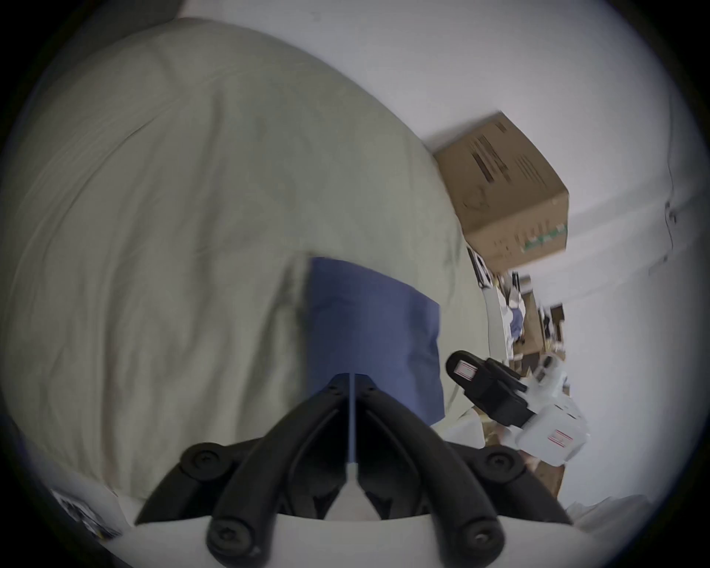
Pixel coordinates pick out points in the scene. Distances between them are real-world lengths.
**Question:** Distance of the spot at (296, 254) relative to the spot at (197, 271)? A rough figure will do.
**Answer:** 10 centimetres

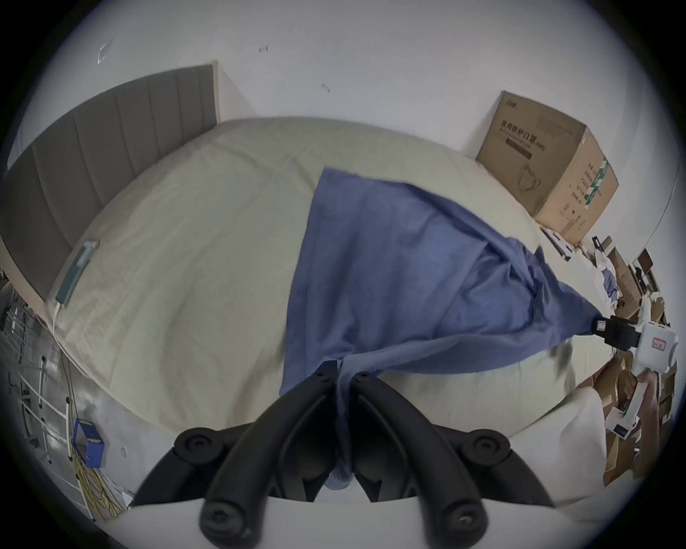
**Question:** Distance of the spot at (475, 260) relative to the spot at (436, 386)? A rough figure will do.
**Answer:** 21 centimetres

